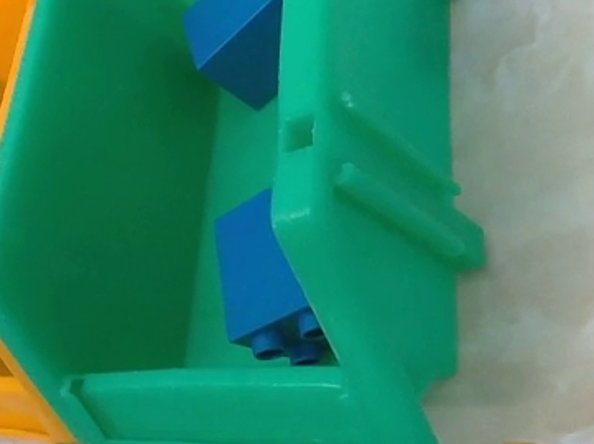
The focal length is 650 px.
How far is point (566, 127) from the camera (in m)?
0.166
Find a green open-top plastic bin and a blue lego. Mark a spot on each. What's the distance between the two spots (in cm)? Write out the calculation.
Green open-top plastic bin: at (127, 152), depth ~ 21.9 cm
Blue lego: at (232, 23), depth ~ 21.6 cm
Offset across the image ~ 5.6 cm
Depth offset = 21.9 - 21.6 = 0.3 cm
Total distance = sqrt(offset across the image**2 + depth offset**2) = sqrt(5.6**2 + 0.3**2) = 5.6 cm
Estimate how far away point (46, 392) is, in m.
0.189
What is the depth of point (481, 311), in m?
0.167
